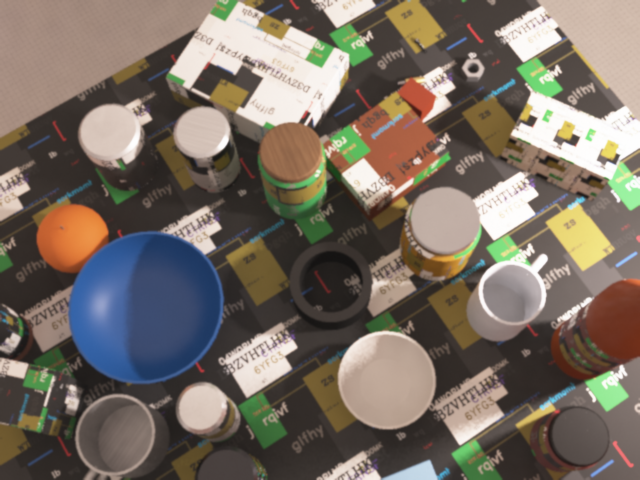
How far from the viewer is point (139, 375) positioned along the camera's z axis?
985mm

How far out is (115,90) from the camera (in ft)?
3.719

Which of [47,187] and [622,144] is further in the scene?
[47,187]

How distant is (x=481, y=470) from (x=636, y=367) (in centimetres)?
22.7

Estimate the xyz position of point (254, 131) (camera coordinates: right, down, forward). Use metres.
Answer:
(-0.084, -0.139, 1.076)

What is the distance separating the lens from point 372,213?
3.433 ft

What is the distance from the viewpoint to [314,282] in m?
1.047

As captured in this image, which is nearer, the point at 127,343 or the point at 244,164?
the point at 127,343

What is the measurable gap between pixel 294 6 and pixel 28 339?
0.569m

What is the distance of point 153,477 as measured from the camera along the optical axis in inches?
38.61

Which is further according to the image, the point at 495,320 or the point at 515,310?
the point at 515,310

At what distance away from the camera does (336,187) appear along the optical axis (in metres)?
1.085

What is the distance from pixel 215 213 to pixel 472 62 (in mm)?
397

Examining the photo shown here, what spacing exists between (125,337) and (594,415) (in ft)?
1.812

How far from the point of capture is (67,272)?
1.058 metres

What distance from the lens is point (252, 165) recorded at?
1.097 meters

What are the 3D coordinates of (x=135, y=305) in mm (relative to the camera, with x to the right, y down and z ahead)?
(-229, 81, 1039)
